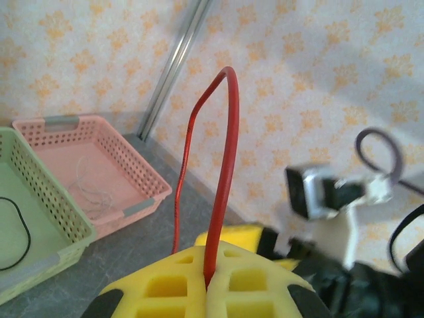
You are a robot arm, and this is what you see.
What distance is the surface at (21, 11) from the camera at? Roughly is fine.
~16 in
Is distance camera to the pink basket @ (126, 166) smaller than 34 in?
yep
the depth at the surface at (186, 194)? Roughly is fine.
~29 in
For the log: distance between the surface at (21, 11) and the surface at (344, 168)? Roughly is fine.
~28 in
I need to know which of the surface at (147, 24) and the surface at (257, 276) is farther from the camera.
the surface at (147, 24)
